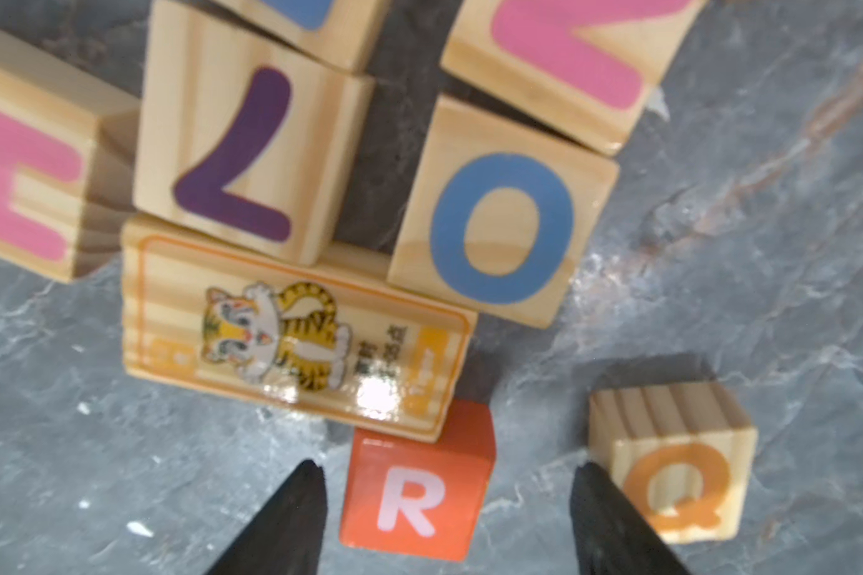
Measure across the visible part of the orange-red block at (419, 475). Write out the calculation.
True size ≈ 2.8 cm
Edges: (350, 465), (487, 485)
Size in pixels = √((487 - 350)² + (485 - 465)²) = 138 px
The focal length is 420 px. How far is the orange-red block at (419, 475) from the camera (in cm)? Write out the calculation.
Depth = focal length × true size / size in pixels = 420 × 2.8 / 138 = 8.5 cm
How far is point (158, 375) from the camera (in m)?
0.077
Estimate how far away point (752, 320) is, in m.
0.091
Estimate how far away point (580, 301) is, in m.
0.089
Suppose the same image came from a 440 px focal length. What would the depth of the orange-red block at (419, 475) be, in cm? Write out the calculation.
Depth = focal length × true size / size in pixels = 440 × 2.8 / 138 = 8.9 cm
